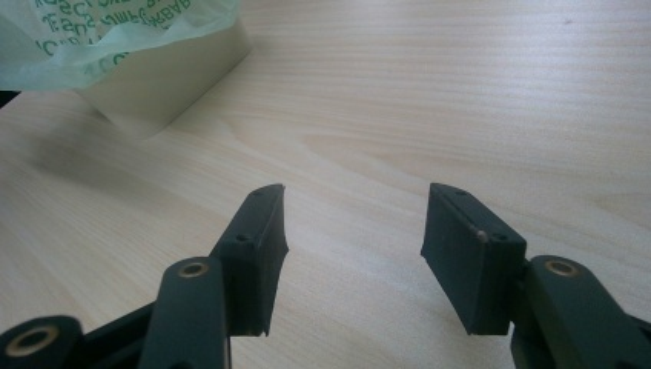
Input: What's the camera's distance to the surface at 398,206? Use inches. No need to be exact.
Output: Roughly 6 inches from the viewpoint.
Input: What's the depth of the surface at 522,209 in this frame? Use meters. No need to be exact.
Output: 0.13 meters, roughly.
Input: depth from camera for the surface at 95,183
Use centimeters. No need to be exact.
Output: The camera is 26 centimeters from the surface at 95,183.
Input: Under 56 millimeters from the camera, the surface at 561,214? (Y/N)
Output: N
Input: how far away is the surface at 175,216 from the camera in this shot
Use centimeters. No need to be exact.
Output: About 20 centimeters.
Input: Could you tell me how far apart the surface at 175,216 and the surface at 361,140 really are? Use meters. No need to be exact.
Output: ~0.12 meters
